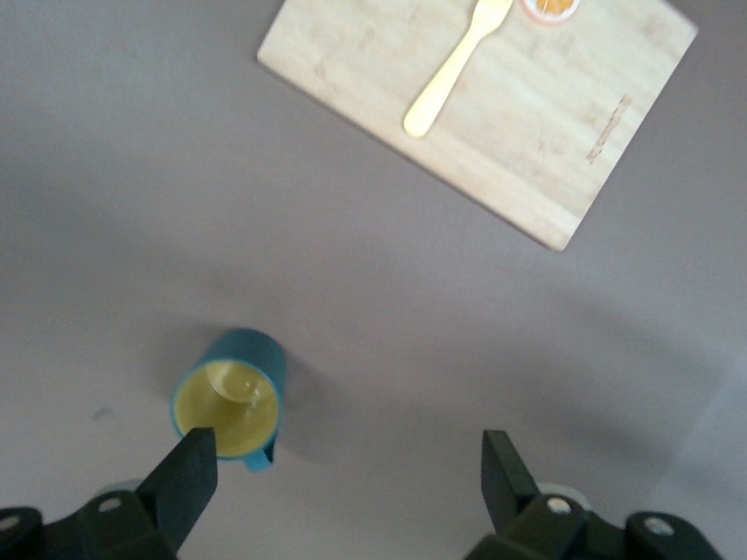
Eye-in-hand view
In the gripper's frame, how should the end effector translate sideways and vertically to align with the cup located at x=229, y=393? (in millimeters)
Move the gripper 124 millimeters to the left and 58 millimeters down.

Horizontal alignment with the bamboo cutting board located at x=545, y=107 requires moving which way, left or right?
Right, I think.

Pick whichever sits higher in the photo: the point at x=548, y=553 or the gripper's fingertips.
In the photo, the gripper's fingertips appear higher than the point at x=548, y=553.

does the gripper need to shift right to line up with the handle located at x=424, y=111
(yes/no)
yes

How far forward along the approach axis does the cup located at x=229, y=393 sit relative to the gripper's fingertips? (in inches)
About 9 inches, forward only.

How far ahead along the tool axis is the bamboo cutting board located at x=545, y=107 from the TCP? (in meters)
Still 0.27 meters.

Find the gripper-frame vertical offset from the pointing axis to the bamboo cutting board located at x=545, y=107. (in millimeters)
You'd move 202 millimeters up.

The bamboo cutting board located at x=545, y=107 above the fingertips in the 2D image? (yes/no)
Yes.

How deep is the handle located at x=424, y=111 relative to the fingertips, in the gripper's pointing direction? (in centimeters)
It's 25 centimeters.

